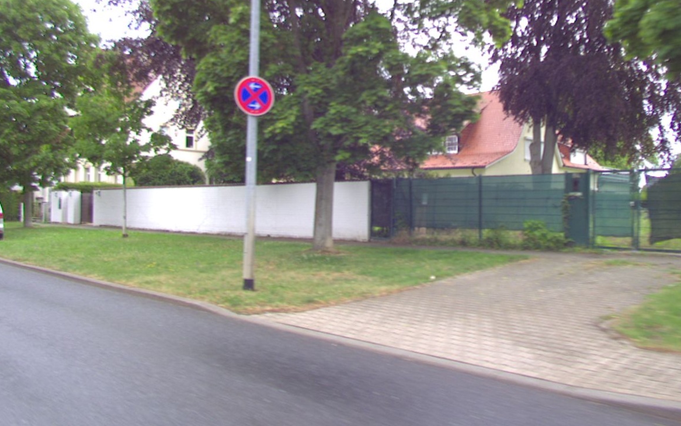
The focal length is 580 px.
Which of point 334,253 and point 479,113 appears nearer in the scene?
point 479,113

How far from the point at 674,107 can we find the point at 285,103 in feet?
71.7

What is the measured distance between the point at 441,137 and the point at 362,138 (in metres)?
1.82

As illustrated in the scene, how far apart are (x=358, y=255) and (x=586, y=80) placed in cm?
1709

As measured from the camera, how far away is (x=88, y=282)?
11.4 metres

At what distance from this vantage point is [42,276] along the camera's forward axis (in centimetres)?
1291

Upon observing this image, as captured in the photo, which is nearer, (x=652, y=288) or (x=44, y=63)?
(x=652, y=288)

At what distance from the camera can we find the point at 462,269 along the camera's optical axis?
11022 mm

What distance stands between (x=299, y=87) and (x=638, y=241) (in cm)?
805

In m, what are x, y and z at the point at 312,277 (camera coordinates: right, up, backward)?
(-0.46, -1.12, -10.58)

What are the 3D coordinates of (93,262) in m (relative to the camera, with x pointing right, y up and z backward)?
(-5.61, -1.10, -14.30)

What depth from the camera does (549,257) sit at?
39.5 ft

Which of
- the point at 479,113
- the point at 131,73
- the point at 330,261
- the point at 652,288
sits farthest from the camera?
the point at 131,73

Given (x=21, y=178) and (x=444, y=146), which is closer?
(x=444, y=146)

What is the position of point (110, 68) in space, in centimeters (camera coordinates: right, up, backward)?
(-769, 479, -2074)

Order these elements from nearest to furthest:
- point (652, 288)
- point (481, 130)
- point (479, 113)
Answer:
1. point (652, 288)
2. point (479, 113)
3. point (481, 130)

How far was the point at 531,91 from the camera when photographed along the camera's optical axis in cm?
2705

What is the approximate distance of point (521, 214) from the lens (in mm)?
14524

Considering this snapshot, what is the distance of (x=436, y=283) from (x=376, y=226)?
8.75 meters

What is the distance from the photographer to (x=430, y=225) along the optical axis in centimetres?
1672

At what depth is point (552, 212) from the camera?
45.5ft

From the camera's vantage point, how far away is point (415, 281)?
32.7 feet

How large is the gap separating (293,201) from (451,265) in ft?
34.1
